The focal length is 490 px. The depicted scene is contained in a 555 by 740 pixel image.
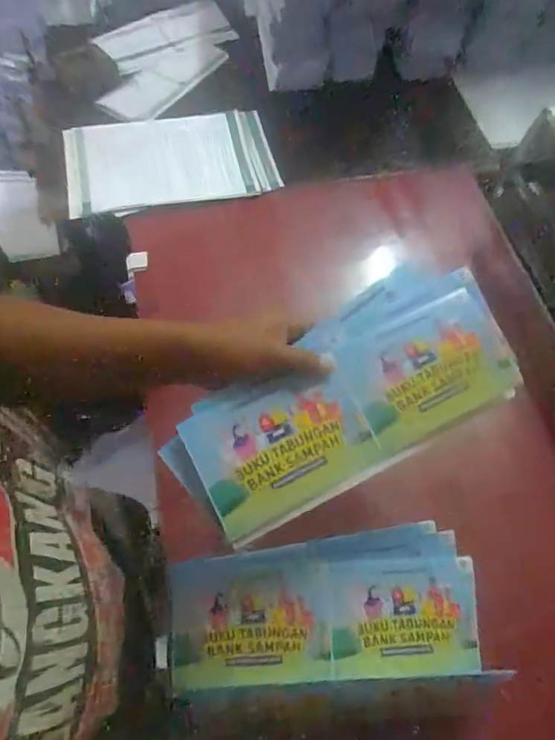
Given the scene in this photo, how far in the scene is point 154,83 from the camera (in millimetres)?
1062

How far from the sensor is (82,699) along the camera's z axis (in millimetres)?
336

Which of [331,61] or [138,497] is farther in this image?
[331,61]

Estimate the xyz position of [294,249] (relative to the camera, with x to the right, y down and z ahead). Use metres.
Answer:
(0.033, -0.236, 0.961)

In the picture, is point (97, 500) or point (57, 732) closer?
point (57, 732)

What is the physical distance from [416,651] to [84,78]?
4.161 ft

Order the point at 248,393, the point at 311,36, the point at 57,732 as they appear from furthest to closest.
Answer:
the point at 311,36
the point at 248,393
the point at 57,732

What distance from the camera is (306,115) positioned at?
46.62 inches

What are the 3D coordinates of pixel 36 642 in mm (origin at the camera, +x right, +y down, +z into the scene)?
(-143, 161, 291)

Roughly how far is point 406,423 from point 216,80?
3.171ft

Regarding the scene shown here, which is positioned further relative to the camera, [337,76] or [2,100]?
[2,100]

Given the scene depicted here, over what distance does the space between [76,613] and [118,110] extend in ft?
3.43

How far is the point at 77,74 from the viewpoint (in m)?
1.11

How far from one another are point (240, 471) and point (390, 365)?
0.17 m

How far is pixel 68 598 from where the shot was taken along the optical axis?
1.078 ft

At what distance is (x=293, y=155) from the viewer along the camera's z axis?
1.31 meters

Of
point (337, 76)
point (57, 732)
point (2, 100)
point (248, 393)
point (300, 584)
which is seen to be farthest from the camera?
point (2, 100)

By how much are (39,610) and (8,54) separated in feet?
4.21

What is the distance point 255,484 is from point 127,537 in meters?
0.13

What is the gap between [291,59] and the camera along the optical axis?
1033 millimetres

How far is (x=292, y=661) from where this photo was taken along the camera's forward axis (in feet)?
1.56

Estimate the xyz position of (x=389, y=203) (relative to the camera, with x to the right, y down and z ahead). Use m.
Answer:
(0.195, -0.289, 0.856)

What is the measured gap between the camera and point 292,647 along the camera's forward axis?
479 millimetres
